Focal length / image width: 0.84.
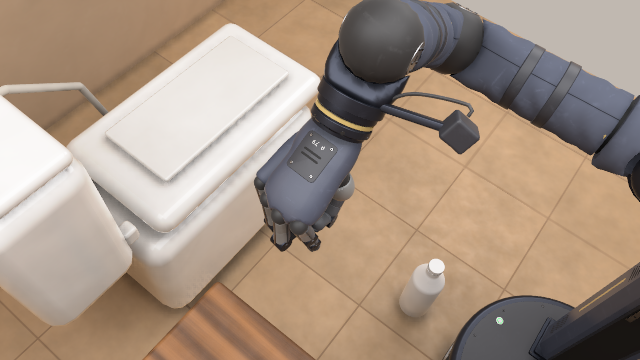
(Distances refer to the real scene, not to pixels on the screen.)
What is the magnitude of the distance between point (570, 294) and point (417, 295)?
24.26 inches

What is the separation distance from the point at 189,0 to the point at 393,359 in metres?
1.69

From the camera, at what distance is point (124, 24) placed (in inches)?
83.13

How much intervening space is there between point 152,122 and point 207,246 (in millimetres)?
388

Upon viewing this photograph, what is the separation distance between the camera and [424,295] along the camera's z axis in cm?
160.3

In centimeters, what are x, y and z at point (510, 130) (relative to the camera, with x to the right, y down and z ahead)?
(78.9, -20.5, 222.5)

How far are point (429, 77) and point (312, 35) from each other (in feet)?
1.85

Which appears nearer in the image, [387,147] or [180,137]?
[180,137]

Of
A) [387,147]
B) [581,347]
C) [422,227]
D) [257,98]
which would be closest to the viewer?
[581,347]

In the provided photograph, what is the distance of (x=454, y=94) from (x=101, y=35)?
1447 millimetres

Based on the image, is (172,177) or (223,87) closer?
(172,177)

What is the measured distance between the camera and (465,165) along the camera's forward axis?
6.947 feet

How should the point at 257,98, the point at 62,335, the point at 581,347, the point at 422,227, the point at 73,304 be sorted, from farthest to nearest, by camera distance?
the point at 422,227, the point at 62,335, the point at 257,98, the point at 581,347, the point at 73,304

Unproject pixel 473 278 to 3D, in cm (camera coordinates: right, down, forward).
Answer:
(53.3, 34.2, 186.6)

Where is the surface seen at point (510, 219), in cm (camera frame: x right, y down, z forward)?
(70.9, 14.7, 200.0)

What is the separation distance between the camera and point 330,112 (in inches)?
18.40

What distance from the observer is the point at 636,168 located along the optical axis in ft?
2.14

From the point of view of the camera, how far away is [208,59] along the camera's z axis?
1.60 meters

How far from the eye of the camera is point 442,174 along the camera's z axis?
6.852 ft

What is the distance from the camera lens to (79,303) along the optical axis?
1210 millimetres

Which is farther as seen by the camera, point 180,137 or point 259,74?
point 259,74

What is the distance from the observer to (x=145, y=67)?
2288mm

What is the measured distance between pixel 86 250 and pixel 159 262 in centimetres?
30.6
